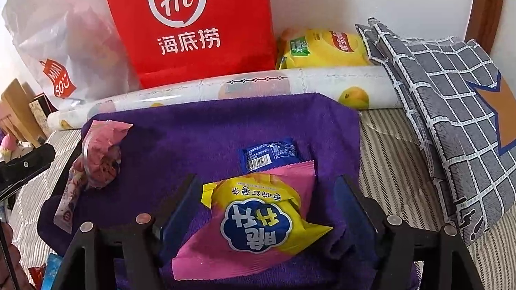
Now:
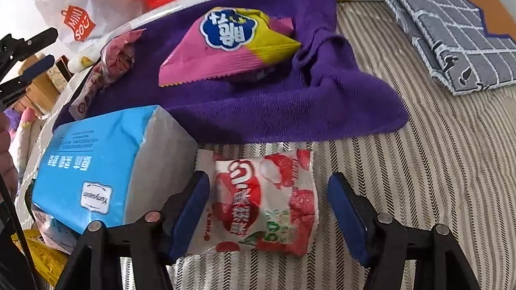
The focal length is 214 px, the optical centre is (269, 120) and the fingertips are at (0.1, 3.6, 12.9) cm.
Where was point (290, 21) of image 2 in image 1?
[313, 163]
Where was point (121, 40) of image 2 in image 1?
[104, 139]
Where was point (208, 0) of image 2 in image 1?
[208, 99]
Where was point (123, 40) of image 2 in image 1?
[107, 140]
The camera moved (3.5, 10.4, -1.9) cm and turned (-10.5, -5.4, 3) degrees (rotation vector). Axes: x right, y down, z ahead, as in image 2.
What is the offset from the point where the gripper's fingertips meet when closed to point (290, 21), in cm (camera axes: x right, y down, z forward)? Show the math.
Same point in image 1: (313, 163)
Lens distortion: too large to triangulate
Estimated depth: about 20.4 cm
Right of the camera: about 2.2 cm
Down from the camera: about -10.3 cm
Offset = (right, down, depth) - fingertips = (2.2, -10.3, 20.4) - (0.1, 3.6, 12.9) = (2.1, -13.9, 7.5) cm
Would the fingertips close on that exact spot? no
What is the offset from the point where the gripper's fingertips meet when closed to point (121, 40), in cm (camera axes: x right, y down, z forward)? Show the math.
Same point in image 1: (104, 139)
Lens distortion: too large to triangulate
Estimated depth: about 22.3 cm
Right of the camera: about -20.1 cm
Down from the camera: about -10.9 cm
Offset = (right, down, depth) - fingertips = (-20.1, -10.9, 22.3) - (0.1, 3.6, 12.9) = (-20.2, -14.5, 9.4) cm
Would the fingertips close on that exact spot? no
